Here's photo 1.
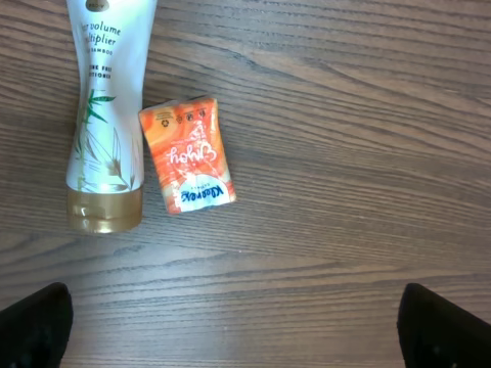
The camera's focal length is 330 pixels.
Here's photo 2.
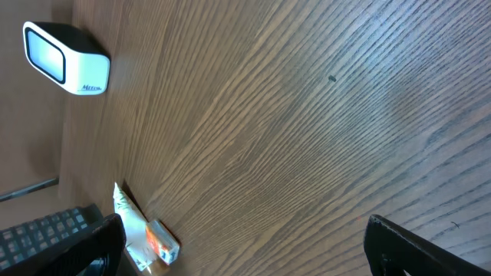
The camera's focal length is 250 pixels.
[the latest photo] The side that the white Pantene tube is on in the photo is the left.
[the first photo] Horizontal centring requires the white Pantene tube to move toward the right.
